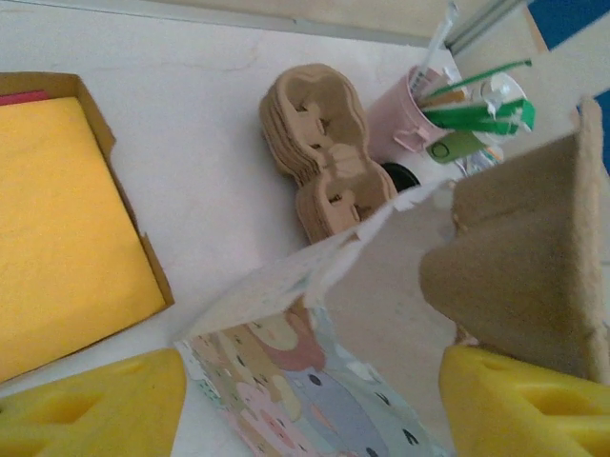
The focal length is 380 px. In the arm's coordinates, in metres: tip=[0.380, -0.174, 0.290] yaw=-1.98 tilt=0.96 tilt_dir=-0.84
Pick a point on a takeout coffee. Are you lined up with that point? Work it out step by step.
Takeout coffee: pixel (400, 174)
Where the gripper would land if lowered vertically: (146, 378)
Gap right in the image ≈ 0.272 m
Gap up in the image ≈ 0.250 m
Image right, in the arm's axes = (cos(yaw), sin(yaw)) = (cos(-1.98), sin(-1.98)) = (-0.398, -0.917)
Image up, in the arm's axes = (-sin(yaw), cos(yaw)) = (0.917, -0.398)
Move = gap right × image right + gap up × image up = 0.272 × (-0.398, -0.917) + 0.250 × (0.917, -0.398) = (0.121, -0.349) m
Goal = tip + move = (0.380, -0.174) + (0.121, -0.349) = (0.501, -0.523) m
Distance to move = √(0.121² + (-0.349)²) = 0.369 m
Lined up (within 0.02 m)? 0.369 ≥ 0.02, so no
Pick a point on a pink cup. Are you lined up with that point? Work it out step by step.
Pink cup: pixel (405, 119)
Where the gripper would land if lowered vertically: (146, 378)
Gap right in the image ≈ 0.232 m
Gap up in the image ≈ 0.285 m
Image right, in the arm's axes = (cos(yaw), sin(yaw)) = (cos(-1.98), sin(-1.98)) = (-0.398, -0.917)
Image up, in the arm's axes = (-sin(yaw), cos(yaw)) = (0.917, -0.398)
Move = gap right × image right + gap up × image up = 0.232 × (-0.398, -0.917) + 0.285 × (0.917, -0.398) = (0.169, -0.326) m
Goal = tip + move = (0.380, -0.174) + (0.169, -0.326) = (0.549, -0.500) m
Distance to move = √(0.169² + (-0.326)²) = 0.367 m
Lined up (within 0.02 m)? 0.367 ≥ 0.02, so no
